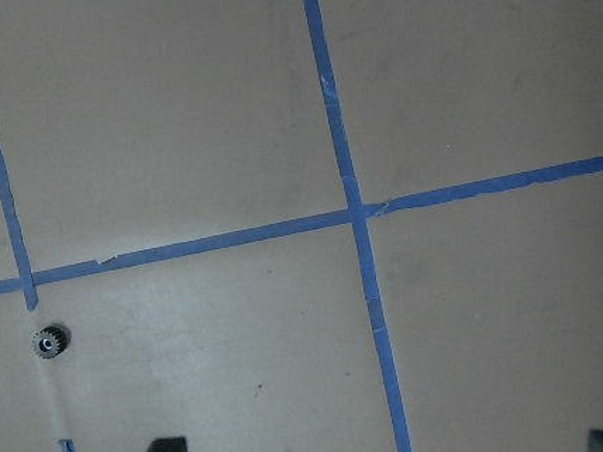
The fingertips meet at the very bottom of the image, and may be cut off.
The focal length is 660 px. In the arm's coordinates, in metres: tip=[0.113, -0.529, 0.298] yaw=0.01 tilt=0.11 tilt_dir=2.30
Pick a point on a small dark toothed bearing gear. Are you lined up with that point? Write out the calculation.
Small dark toothed bearing gear: pixel (52, 340)
Going straight down, the gripper lands at: (384, 280)
Gap right in the picture ≈ -0.240 m
Gap up in the picture ≈ -0.040 m
Picture right, in the arm's axes = (cos(yaw), sin(yaw)) = (cos(0.01), sin(0.01)) = (1.000, 0.010)
Picture up, in the arm's axes = (-sin(yaw), cos(yaw)) = (-0.010, 1.000)
Move = gap right · picture right + gap up · picture up = -0.240 · (1.000, 0.010) + (-0.040) · (-0.010, 1.000) = (-0.240, -0.042) m
New position = tip + move = (0.113, -0.529) + (-0.240, -0.042) = (-0.127, -0.571) m
Length of the move = √((-0.240)² + (-0.042)²) = 0.244 m
Lined up (within 0.02 m)? 0.244 ≥ 0.02, so no
